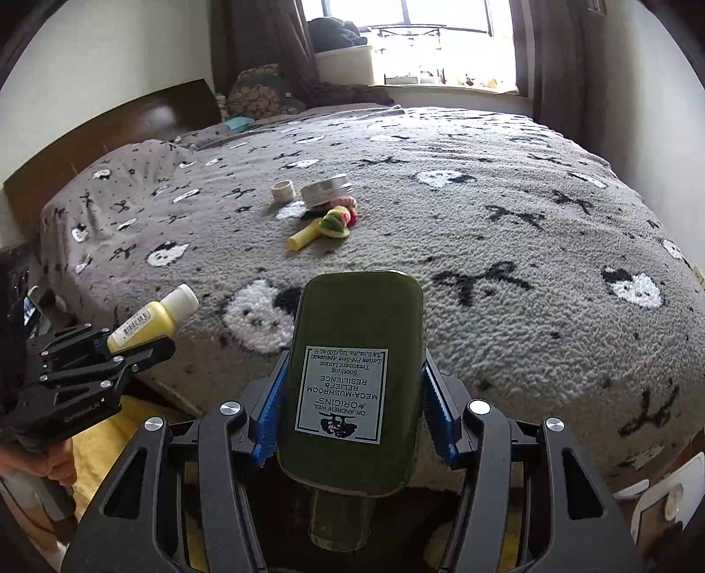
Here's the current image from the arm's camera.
Compare the depth of the flat green bottle at [352, 378] and the surface at [191, 125]; which is closer to the camera?
=> the flat green bottle at [352, 378]
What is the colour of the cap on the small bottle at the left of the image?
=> White or off-white.
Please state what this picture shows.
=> The picture shows a gripper holding an upside-down green bottle in front of a bed, while a second gripper at the left holds a smaller bottle.
I'd like the distance from the camera to the surface at [284, 254].
=> 28.3cm
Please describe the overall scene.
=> The scene is a bedroom in which a large bed is covered by a grey, patterned, fleecy blanket with a few small objects resting on it. In the foreground, a black gripper holds a green bottle with a printed label, and another gripper at the left holds a small yellow bottle with a pale cap. A bright window with dark curtains is visible in the background.
